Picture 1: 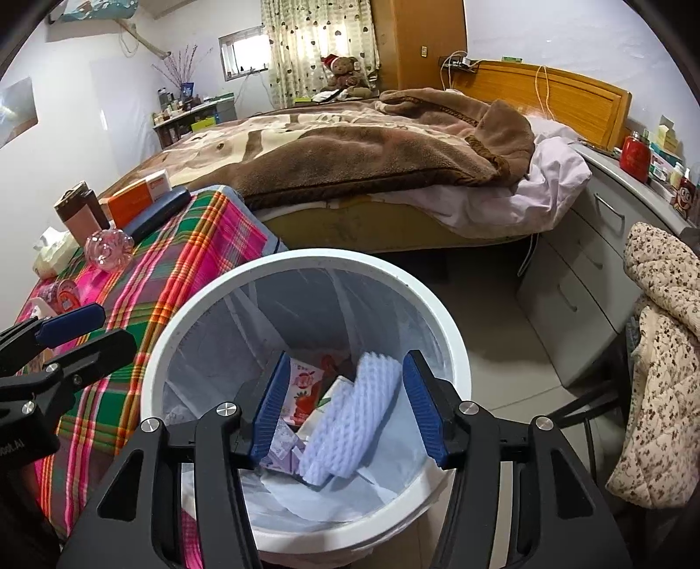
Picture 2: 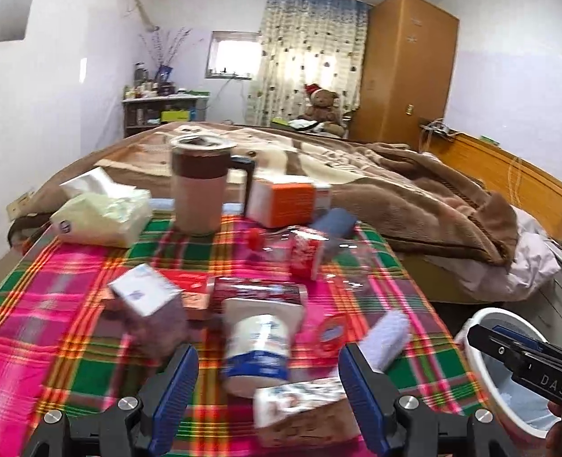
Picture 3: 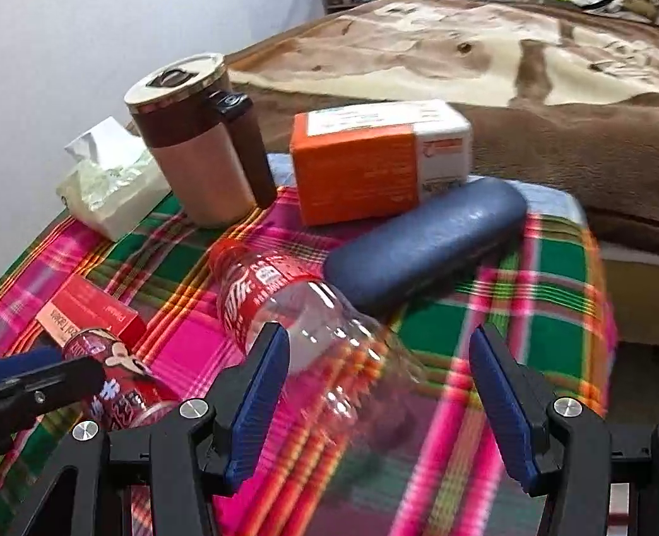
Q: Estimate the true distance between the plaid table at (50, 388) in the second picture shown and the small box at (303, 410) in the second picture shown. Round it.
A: ~21 centimetres
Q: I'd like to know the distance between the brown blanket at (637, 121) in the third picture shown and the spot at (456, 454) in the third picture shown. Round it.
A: ~48 centimetres
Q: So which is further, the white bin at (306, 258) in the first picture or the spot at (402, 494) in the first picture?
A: the white bin at (306, 258) in the first picture
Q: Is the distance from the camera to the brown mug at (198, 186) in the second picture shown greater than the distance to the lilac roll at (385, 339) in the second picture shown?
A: yes
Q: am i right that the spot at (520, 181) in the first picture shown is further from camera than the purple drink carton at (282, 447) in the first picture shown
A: yes
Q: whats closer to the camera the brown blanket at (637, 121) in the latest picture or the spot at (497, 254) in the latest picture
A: the spot at (497, 254) in the latest picture
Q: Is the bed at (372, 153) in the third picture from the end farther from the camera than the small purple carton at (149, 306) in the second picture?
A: yes
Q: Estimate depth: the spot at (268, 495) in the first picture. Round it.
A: ~18 centimetres
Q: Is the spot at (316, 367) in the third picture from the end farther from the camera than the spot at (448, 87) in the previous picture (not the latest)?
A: no
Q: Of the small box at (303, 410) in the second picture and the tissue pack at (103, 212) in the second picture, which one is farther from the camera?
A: the tissue pack
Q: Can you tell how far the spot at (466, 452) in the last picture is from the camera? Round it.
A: ~16 centimetres
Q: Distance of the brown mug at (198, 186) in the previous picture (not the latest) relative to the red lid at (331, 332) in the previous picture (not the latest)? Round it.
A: ~24 centimetres
